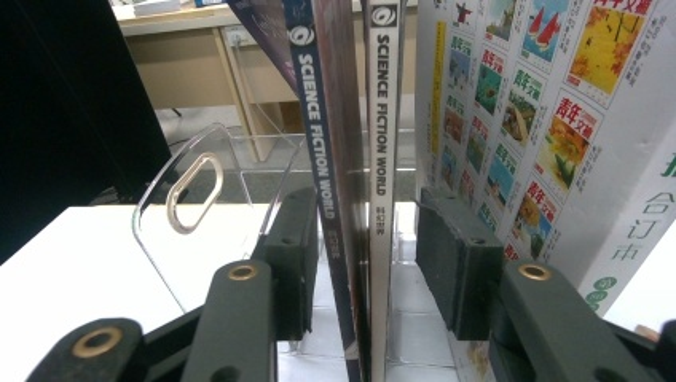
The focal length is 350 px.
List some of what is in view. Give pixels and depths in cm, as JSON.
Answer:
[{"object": "thicker white book", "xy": [550, 120], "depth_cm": 13.0}]

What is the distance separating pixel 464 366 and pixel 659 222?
0.174 metres

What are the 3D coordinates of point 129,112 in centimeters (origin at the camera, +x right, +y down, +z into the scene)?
(-76.7, -29.4, 127.1)

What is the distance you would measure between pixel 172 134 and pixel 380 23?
243.0 cm

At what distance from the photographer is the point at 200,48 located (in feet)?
4.874

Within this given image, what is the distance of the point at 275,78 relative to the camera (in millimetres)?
1536

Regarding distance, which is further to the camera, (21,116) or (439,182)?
(21,116)

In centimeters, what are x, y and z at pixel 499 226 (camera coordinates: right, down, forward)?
(8.1, 1.8, 17.4)

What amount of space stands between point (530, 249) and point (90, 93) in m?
1.494

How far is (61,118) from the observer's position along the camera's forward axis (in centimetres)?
130.2

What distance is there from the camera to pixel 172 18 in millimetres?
1414

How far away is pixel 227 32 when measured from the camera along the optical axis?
1425 mm

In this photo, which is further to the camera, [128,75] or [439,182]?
[128,75]

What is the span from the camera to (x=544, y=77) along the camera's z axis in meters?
0.132

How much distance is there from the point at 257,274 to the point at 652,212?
0.108 meters

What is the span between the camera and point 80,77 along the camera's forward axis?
1.191 metres

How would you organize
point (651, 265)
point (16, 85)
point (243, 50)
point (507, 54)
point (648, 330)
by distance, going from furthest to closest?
point (243, 50)
point (16, 85)
point (651, 265)
point (648, 330)
point (507, 54)

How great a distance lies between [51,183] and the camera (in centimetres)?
129.2
